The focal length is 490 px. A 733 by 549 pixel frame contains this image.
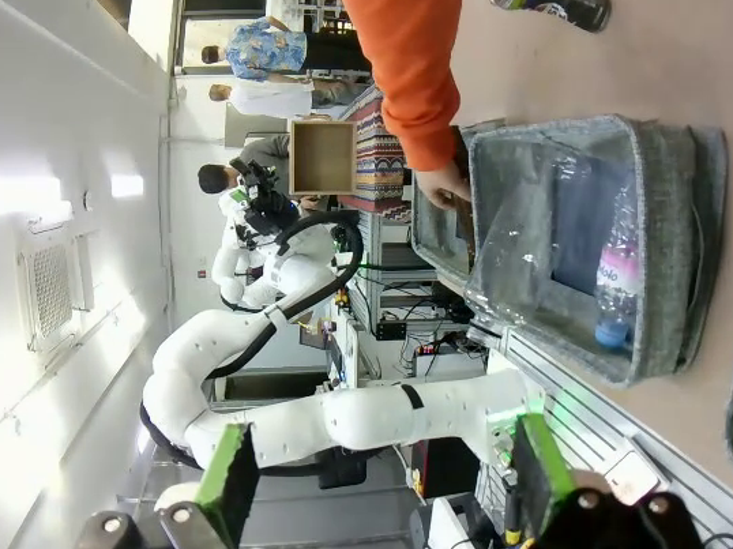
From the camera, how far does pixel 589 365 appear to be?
0.406 m

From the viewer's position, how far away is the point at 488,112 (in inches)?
30.21

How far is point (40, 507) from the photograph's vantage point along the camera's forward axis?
6.603ft

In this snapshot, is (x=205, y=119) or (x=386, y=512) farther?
(x=205, y=119)

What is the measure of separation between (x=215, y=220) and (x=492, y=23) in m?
5.499

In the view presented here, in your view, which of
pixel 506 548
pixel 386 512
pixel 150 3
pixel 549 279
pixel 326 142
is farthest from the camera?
pixel 150 3

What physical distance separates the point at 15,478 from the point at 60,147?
2.043 metres

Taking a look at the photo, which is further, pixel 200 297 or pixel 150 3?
pixel 200 297

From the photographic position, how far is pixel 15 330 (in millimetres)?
2100

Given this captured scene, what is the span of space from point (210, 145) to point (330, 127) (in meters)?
3.642

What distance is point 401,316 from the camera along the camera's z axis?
8.539 feet

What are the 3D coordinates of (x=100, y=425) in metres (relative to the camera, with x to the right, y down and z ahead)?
(-1.988, 1.112, 3.140)

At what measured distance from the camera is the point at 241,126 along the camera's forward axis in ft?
18.257

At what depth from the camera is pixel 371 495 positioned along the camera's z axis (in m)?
3.986

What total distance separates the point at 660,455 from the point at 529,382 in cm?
35.9

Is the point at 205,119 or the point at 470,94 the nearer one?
the point at 470,94

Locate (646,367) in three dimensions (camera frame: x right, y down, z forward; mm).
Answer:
(222, 73, 338)

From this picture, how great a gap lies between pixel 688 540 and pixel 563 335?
0.412 m

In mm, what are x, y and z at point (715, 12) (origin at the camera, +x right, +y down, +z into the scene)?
(298, -228, 298)

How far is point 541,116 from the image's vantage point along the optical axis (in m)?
0.609

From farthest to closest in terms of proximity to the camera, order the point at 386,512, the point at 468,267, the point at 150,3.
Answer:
1. the point at 150,3
2. the point at 386,512
3. the point at 468,267

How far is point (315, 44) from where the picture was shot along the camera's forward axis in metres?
3.709

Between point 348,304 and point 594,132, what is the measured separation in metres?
2.395
